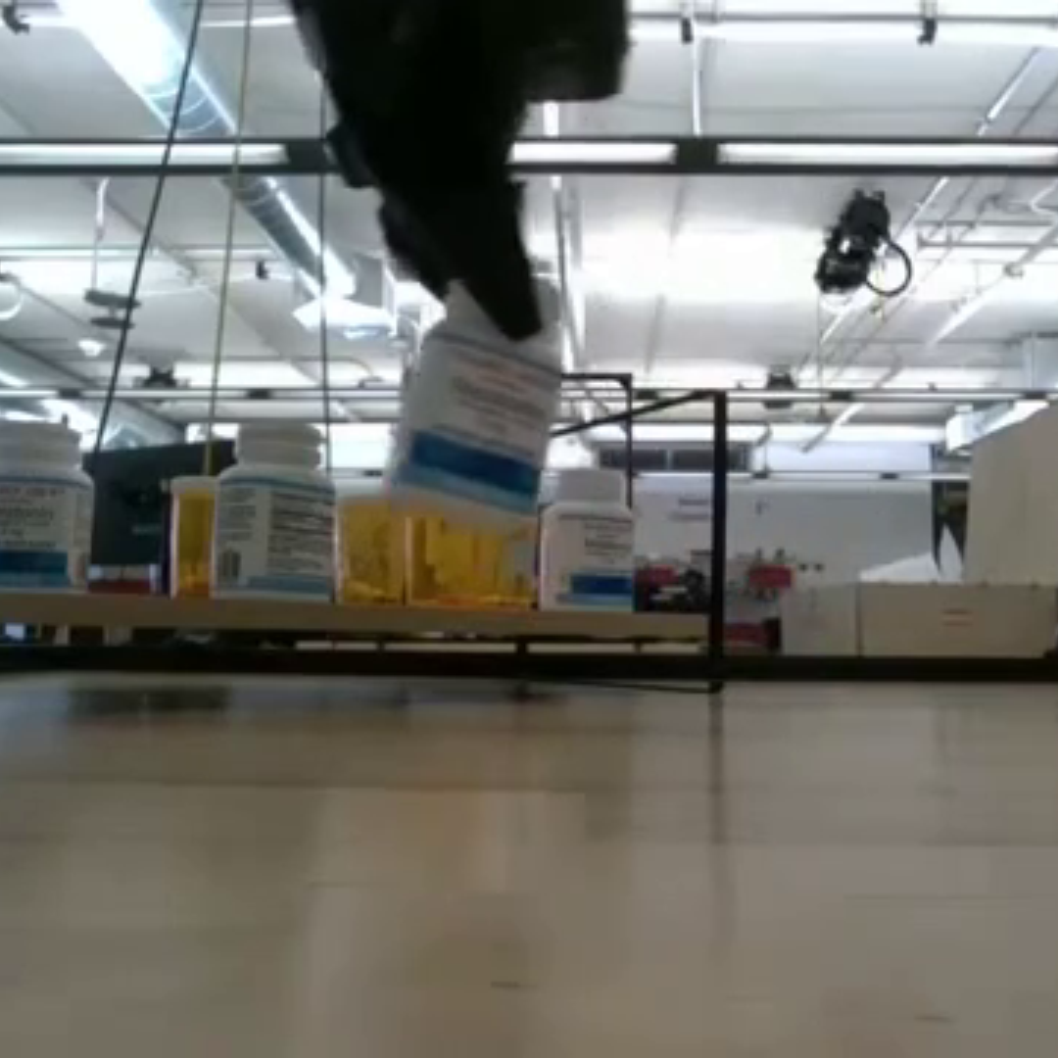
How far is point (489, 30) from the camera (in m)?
0.294
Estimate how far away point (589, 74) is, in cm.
35.8
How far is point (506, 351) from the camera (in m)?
0.356
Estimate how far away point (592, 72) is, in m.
0.356
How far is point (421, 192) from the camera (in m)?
0.297
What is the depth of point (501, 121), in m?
0.298
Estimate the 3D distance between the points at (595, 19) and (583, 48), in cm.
1.9
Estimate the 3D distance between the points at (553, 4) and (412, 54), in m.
0.069
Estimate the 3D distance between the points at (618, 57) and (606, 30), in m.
0.017
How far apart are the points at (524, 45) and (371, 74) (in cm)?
5.7
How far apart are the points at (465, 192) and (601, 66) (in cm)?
9.1
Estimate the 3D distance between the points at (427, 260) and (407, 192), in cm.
6.7
